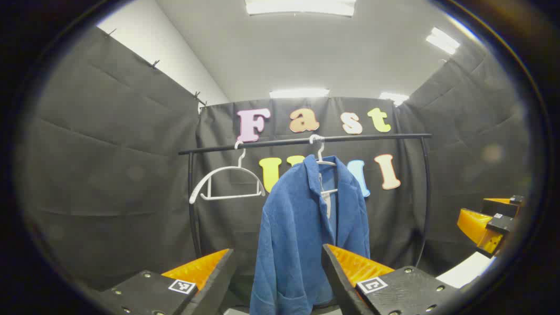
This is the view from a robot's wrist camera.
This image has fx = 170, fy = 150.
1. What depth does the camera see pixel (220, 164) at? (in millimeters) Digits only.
1220
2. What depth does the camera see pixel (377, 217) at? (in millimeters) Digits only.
967
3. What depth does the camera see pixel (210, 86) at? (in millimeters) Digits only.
2228
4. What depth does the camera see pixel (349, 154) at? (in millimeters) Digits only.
1157
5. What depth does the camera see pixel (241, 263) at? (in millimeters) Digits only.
900
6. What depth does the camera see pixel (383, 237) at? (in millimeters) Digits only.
904
